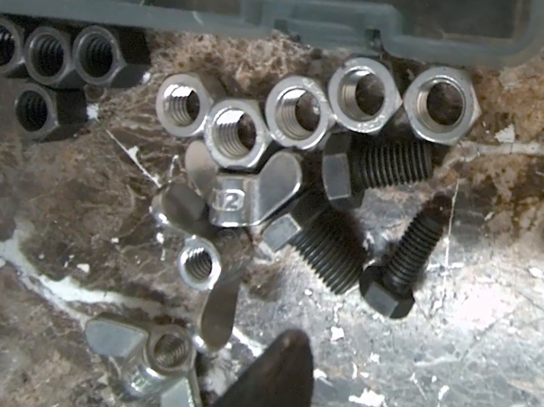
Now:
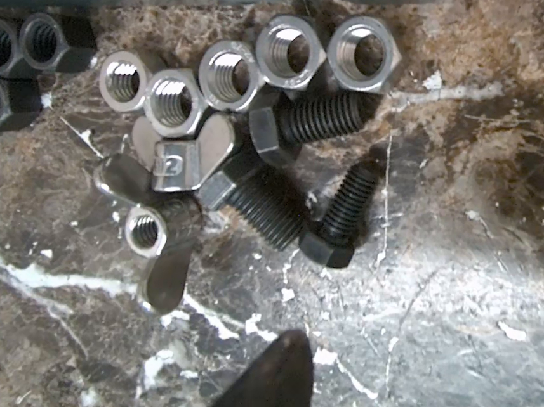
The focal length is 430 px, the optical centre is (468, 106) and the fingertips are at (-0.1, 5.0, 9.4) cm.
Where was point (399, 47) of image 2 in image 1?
[478, 101]
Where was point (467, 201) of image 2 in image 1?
[531, 258]
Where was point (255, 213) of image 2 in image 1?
[318, 256]
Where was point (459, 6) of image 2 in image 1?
[539, 61]
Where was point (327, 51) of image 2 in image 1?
[403, 98]
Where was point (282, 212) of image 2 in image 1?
[343, 255]
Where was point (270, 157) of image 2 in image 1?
[339, 203]
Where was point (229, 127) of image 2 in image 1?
[297, 167]
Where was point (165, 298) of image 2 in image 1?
[217, 331]
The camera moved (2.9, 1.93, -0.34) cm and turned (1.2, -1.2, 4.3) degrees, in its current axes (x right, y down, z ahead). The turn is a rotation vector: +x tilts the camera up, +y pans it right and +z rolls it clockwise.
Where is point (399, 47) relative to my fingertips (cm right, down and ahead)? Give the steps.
Same point in image 1: (478, 101)
Lens distortion: small
Without the rotation = (478, 101) rotated by (-1.2, 1.2, -4.3) degrees = (487, 109)
Shift in x = 487 - 399 = 88 px
Pixels from centre = 487 - 468 = 19 px
Depth = (focal length * move right - pixels from centre * move ahead) / shift = (430 * 2.9 - 19 * (-0.34)) / 88 = (1247 - (-6.46)) / 88 = 1253.46 / 88 = 14.2 cm
Right of the camera ≈ -2.3 cm
Down from the camera ≈ -1.8 cm
From the fingertips = (right, down, depth) - fingertips = (-2.3, -1.8, 14.2) - (-0.1, 5.0, 9.4) = (-2.2, -6.8, 4.8) cm
Between the fingers? no
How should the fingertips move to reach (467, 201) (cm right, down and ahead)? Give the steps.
Same point in image 1: (531, 258)
Lens distortion: small
Without the rotation = (531, 258) rotated by (-1.2, 1.2, -4.3) degrees = (552, 263)
Shift in x = 552 - 467 = 85 px
Pixels from centre = 552 - 468 = 84 px
Depth = (focal length * move right - pixels from centre * move ahead) / shift = (430 * 2.9 - 84 * (-0.34)) / 85 = (1247 - (-28.56)) / 85 = 1275.56 / 85 = 15.0 cm
Right of the camera = (x - centre x) * depth / focal length = (467 - 468) * 15.0 / 430 = 0.0 cm
Down from the camera = (y - centre y) * depth / focal length = (201 - 106) * 15.0 / 430 = 3.3 cm
From the fingertips = (right, down, depth) - fingertips = (0.0, 3.3, 15.0) - (-0.1, 5.0, 9.4) = (0.1, -1.7, 5.6) cm
Between the fingers? no
